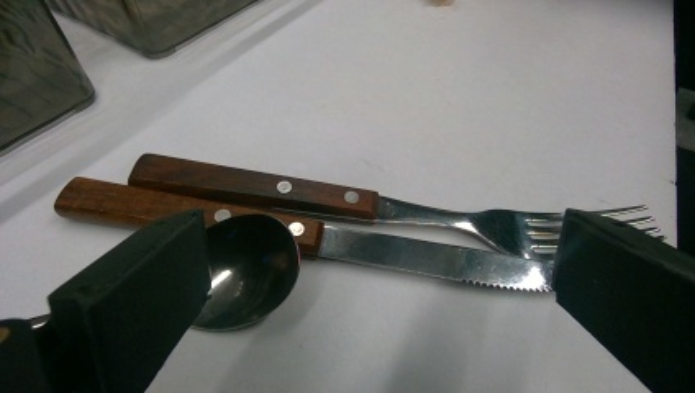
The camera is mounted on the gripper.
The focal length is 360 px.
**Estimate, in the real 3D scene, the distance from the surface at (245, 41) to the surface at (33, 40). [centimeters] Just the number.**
10.1

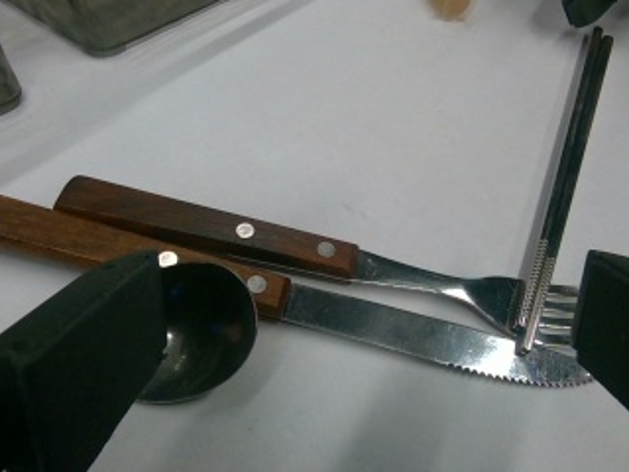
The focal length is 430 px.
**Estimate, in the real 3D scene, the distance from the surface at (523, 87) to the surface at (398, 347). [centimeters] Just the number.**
17.4

